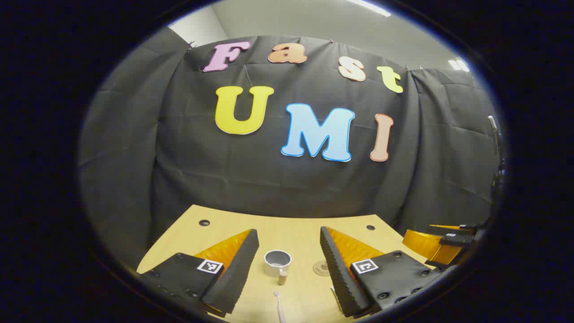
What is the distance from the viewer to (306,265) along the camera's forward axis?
43.5cm

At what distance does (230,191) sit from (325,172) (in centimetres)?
58.8

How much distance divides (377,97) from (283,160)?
30.44 inches

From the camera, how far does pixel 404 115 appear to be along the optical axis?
705mm

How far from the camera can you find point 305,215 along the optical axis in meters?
0.83

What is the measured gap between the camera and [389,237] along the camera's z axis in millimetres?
574

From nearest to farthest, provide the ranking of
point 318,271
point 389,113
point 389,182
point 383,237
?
point 318,271
point 383,237
point 389,113
point 389,182

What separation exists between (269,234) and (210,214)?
0.39 m

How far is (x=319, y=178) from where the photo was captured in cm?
82.8

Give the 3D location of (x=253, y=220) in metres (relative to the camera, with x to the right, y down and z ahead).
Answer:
(-0.199, 0.363, 0.756)

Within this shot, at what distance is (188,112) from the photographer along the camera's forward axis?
2.372ft

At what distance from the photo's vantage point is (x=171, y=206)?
2.610 feet

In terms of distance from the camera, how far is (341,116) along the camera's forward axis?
0.74 meters

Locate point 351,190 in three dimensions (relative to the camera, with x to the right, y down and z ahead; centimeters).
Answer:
(40.3, 18.5, 83.1)

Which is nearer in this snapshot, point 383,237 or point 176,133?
point 383,237

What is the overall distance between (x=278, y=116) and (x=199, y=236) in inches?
32.93
